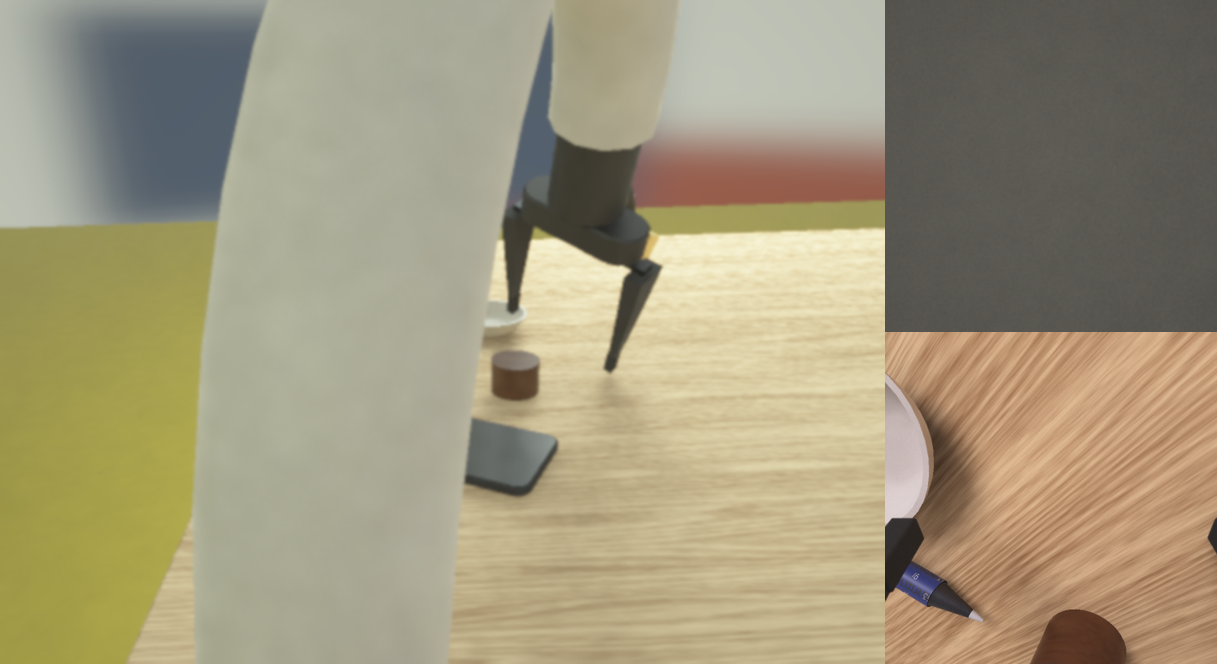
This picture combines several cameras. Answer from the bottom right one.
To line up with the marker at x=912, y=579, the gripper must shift left.
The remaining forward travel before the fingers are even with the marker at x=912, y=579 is 2 cm.
